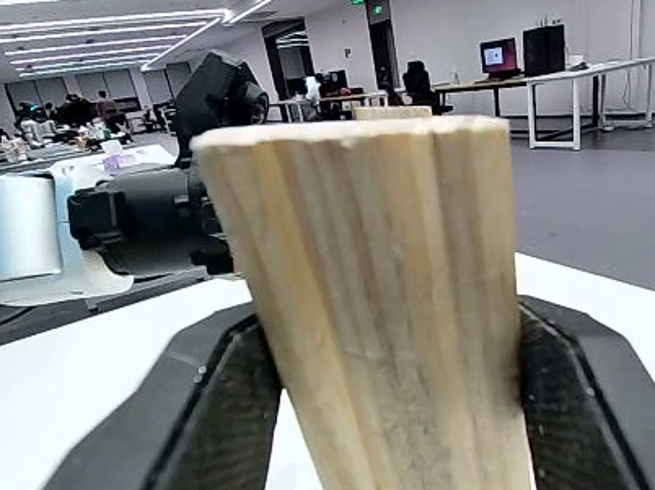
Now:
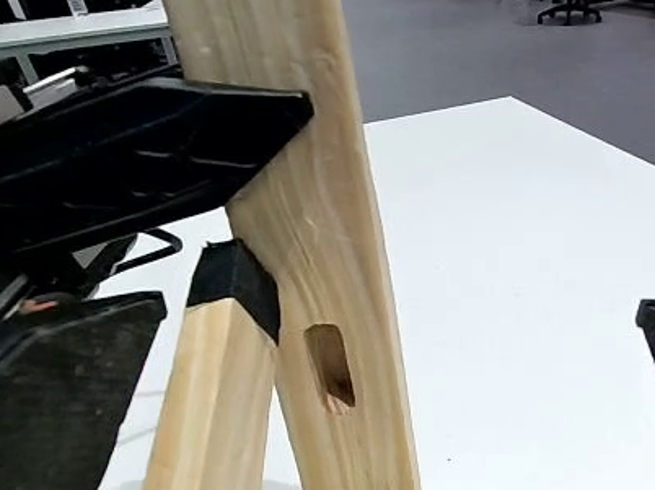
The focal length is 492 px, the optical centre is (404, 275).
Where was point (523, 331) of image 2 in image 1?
hidden
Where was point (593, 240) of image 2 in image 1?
hidden
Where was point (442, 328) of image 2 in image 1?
hidden
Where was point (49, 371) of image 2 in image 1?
on the gripper
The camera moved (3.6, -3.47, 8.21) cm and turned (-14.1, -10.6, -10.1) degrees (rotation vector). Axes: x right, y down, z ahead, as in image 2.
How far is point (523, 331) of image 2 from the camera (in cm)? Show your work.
Match in image 1: hidden, so can't triangulate
Depth ≈ 33.7 cm
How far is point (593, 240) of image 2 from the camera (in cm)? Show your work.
Match in image 1: hidden, so can't triangulate
Depth ≈ 42.1 cm
